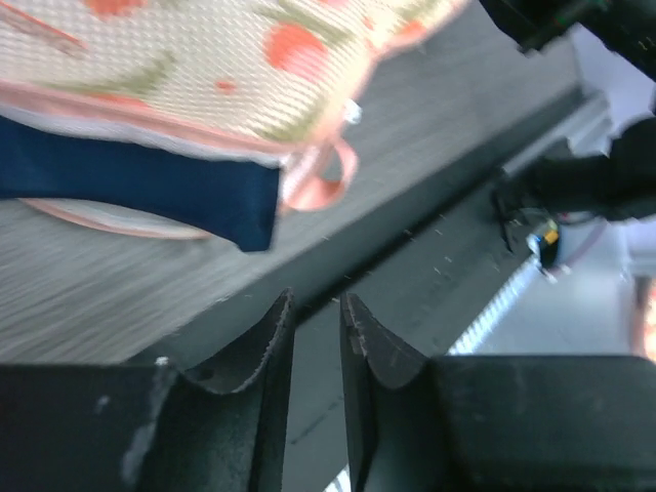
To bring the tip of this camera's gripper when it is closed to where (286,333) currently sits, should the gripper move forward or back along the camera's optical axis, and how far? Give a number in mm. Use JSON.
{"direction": "back", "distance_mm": 41}

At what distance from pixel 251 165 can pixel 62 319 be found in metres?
0.102

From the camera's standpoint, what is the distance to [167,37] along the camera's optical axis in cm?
12.5

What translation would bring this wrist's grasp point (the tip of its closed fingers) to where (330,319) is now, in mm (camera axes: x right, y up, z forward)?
(4, -27, 108)

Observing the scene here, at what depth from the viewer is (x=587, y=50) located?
1.740ft

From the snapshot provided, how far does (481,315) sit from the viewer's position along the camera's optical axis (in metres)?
0.367

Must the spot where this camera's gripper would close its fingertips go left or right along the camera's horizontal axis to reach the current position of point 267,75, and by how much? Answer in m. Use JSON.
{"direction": "left", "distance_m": 0.018}

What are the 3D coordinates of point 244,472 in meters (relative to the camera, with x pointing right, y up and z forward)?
(-0.013, -0.035, 0.063)

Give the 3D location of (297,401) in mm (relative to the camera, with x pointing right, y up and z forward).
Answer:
(-19, -91, 239)

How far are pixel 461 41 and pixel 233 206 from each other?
11.49 inches

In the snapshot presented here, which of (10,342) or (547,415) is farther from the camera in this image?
(10,342)

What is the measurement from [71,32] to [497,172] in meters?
0.365

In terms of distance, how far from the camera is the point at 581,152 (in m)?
0.522

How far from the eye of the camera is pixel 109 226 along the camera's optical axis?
169mm

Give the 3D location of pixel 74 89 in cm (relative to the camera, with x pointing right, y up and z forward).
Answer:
(-7.3, 4.6, 11.5)

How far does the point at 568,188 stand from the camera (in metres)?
0.404

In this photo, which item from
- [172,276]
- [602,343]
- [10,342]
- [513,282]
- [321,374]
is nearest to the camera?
[10,342]

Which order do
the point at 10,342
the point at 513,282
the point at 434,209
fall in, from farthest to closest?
the point at 513,282 → the point at 434,209 → the point at 10,342

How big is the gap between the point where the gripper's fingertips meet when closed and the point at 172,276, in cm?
8.5

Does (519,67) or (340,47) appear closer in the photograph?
(340,47)

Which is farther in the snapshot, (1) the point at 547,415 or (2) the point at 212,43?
(2) the point at 212,43

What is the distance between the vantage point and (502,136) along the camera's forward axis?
39.6cm

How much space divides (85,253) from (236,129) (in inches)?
3.62

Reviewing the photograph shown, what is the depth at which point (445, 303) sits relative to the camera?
33.2 centimetres

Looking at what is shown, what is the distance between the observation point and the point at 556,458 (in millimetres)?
30

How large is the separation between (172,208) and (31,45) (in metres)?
0.065

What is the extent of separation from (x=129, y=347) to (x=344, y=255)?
139 mm
